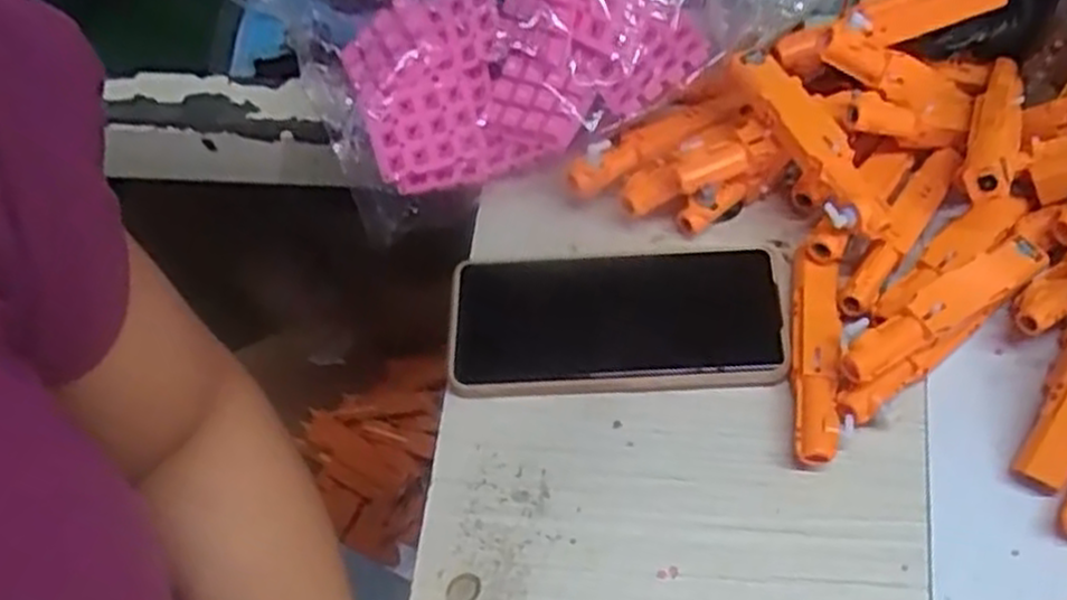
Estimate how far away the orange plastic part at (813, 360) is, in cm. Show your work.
Opposite edges: (815, 261), (815, 467)
Real size across the view ≈ 9.9 cm
Size in pixels = 467 - 261 = 206 px
Focal length ≈ 840 px
Distance from the camera = focal length · real size / size in pixels = 840 · 9.9 / 206 = 40.4 cm
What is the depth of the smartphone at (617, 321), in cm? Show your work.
Opposite edges: (449, 330), (784, 315)
Real size across the view ≈ 16.7 cm
Size in pixels = √((784 - 449)² + (330 - 315)²) = 335 px
Distance from the camera = focal length · real size / size in pixels = 840 · 16.7 / 335 = 41.9 cm
